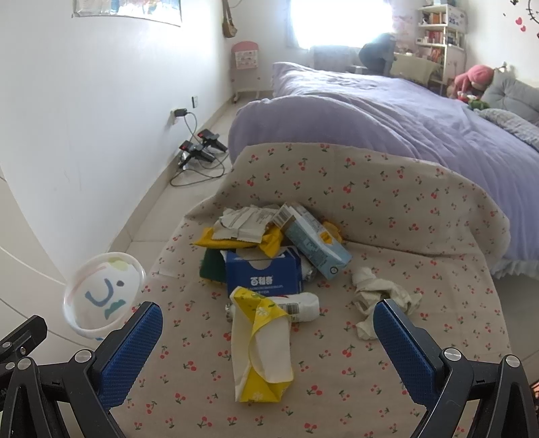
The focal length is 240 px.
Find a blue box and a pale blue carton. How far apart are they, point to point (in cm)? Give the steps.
Blue box: pixel (263, 275), depth ~ 29.5 cm
Pale blue carton: pixel (313, 243), depth ~ 30.6 cm
Difference across the image ~ 7.5 cm
Depth difference = 30.6 - 29.5 = 1.1 cm
Distance = sqrt(difference across the image**2 + depth difference**2) = sqrt(7.5**2 + 1.1**2) = 7.6 cm
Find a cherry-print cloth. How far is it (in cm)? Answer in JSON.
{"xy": [420, 236], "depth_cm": 34.0}
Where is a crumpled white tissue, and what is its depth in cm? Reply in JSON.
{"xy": [380, 293], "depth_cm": 27.6}
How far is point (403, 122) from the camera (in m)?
0.460
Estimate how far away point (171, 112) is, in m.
1.170
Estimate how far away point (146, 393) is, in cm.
21.0
